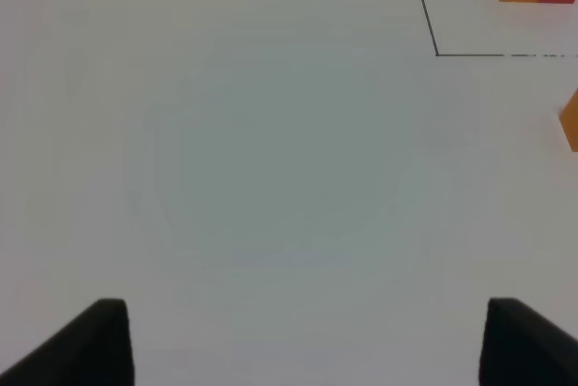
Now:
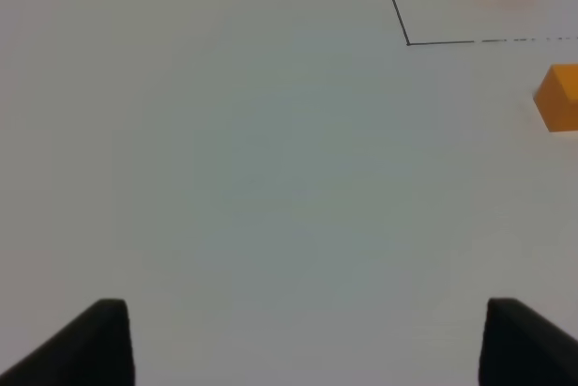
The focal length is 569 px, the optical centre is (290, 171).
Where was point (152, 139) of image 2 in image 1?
[181, 137]
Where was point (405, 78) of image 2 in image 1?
[432, 89]
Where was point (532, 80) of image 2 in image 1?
[559, 98]
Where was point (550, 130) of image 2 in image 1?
[573, 149]
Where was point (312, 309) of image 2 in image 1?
[327, 315]
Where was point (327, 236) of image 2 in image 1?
[345, 243]
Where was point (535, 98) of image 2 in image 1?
[560, 116]
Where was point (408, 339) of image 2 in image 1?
[418, 351]
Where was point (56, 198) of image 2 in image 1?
[87, 190]
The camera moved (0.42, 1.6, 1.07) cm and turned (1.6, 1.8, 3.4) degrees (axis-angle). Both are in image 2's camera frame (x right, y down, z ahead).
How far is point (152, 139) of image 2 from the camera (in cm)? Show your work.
Match in image 1: (181, 137)
Lens distortion: small
Corrected for the turn = (181, 137) rotated by (-1.6, -1.8, -3.4) degrees = (161, 160)
Disparity in y = 160 − 139 = 21 px
Pixels from centre = 160 − 171 = -11 px
Depth = (focal length × move down − pixels from centre × move ahead) / disparity = (569 × 1.6 − (-11) × 1.07) / 21 = (910.4 − (-11.77)) / 21 = 922.17 / 21 = 43.9 cm
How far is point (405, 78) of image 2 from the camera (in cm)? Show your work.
Match in image 1: (432, 89)
Lens distortion: small
Corrected for the turn = (432, 89) rotated by (-1.6, -1.8, -3.4) degrees = (408, 98)
Disparity in y = 98 − 78 = 20 px
Pixels from centre = 98 − 171 = -73 px
Depth = (focal length × move down − pixels from centre × move ahead) / disparity = (569 × 1.6 − (-73) × 1.07) / 20 = (910.4 − (-78.11)) / 20 = 988.51 / 20 = 49.4 cm
